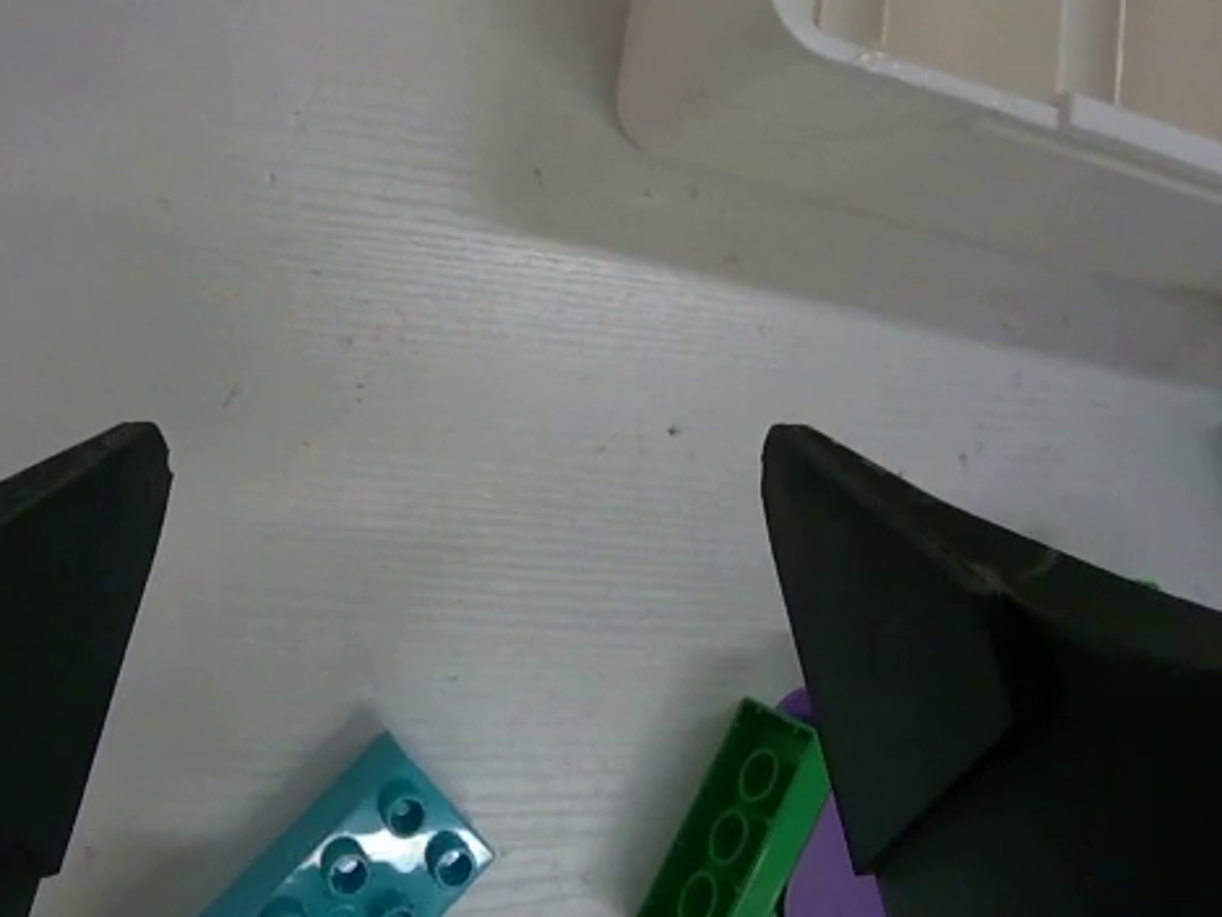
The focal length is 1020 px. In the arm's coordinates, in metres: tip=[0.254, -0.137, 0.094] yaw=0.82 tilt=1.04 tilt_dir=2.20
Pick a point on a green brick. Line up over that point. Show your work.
Green brick: pixel (733, 837)
Where the gripper would land: (367, 452)
Gap right in the picture ≈ 0.086 m
Gap up in the picture ≈ -0.091 m
Picture right, in the arm's axes = (cos(yaw), sin(yaw)) = (cos(0.82), sin(0.82)) = (0.682, 0.731)
Picture up, in the arm's axes = (-sin(yaw), cos(yaw)) = (-0.731, 0.682)
Move = gap right × picture right + gap up × picture up = 0.086 × (0.682, 0.731) + (-0.091) × (-0.731, 0.682) = (0.125, 0.001) m
New position = tip + move = (0.254, -0.137) + (0.125, 0.001) = (0.379, -0.136) m
Length of the move = √(0.125² + 0.001²) = 0.125 m
Lined up before the move (within 0.02 m)? 0.125 ≥ 0.02, so no
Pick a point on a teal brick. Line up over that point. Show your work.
Teal brick: pixel (342, 868)
Where the gripper would land: (367, 452)
Gap right in the picture ≈ -0.006 m
Gap up in the picture ≈ -0.085 m
Picture right, in the arm's axes = (cos(yaw), sin(yaw)) = (cos(0.82), sin(0.82)) = (0.682, 0.731)
Picture up, in the arm's axes = (-sin(yaw), cos(yaw)) = (-0.731, 0.682)
Move = gap right × picture right + gap up × picture up = -0.006 × (0.682, 0.731) + (-0.085) × (-0.731, 0.682) = (0.058, -0.062) m
New position = tip + move = (0.254, -0.137) + (0.058, -0.062) = (0.312, -0.199) m
Length of the move = √(0.058² + (-0.062)²) = 0.085 m
Lined up before the move (within 0.02 m)? 0.085 ≥ 0.02, so no
